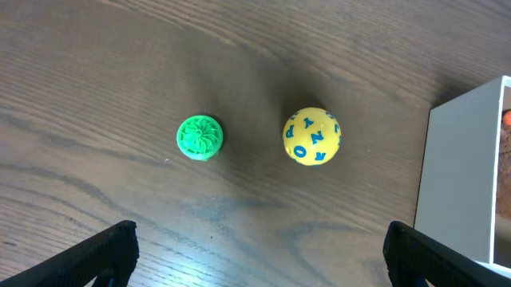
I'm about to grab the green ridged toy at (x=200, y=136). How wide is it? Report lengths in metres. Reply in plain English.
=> The green ridged toy at (x=200, y=136) has a width of 0.051 metres.
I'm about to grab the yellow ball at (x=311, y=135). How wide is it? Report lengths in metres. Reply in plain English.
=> The yellow ball at (x=311, y=135) has a width of 0.062 metres.
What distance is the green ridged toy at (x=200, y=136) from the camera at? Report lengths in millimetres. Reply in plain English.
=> The green ridged toy at (x=200, y=136) lies at roughly 290 millimetres from the camera.
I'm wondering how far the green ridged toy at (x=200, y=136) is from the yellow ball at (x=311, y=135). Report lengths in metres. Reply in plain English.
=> The yellow ball at (x=311, y=135) and the green ridged toy at (x=200, y=136) sit about 0.122 metres from each other.
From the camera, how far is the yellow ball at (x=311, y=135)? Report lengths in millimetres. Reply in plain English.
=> The distance from the camera to the yellow ball at (x=311, y=135) is 265 millimetres.
